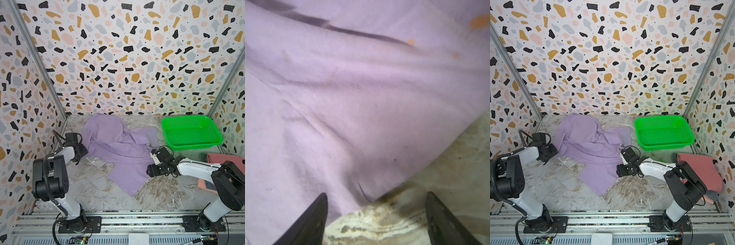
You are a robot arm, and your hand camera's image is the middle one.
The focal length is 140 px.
What is the current distance between the fingertips and the cloth at (332, 106)? I need it in cm.
7.2 cm

